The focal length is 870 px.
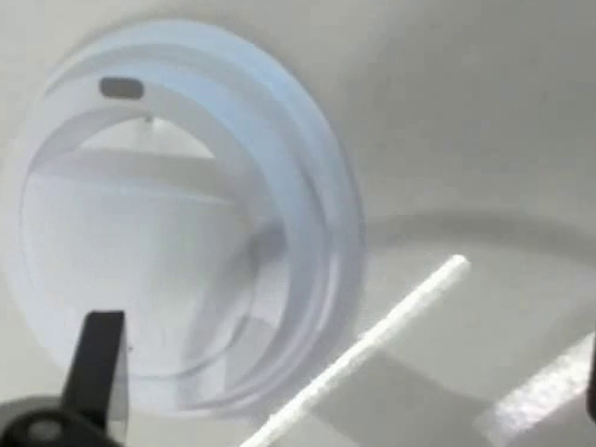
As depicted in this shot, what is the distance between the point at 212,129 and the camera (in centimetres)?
18.9

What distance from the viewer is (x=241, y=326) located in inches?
7.61

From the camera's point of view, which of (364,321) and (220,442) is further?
(220,442)

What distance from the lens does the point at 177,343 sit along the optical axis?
0.198 m

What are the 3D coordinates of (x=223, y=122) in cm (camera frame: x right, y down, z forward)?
(-1.6, -2.2, 18.8)

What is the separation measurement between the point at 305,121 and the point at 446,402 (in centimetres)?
6.8

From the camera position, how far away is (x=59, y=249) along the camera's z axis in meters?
0.203

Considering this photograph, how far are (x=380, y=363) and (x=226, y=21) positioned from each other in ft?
0.269

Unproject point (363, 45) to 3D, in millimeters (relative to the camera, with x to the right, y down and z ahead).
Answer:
(13, -36, 178)

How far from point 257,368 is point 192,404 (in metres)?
0.019

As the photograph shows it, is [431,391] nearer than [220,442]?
Yes

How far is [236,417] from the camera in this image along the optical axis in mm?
211

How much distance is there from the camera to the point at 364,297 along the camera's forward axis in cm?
19.2

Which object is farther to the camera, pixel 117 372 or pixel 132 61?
pixel 132 61

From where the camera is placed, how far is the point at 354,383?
0.653 feet

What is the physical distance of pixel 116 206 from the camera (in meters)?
0.196

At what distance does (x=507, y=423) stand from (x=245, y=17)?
102 mm

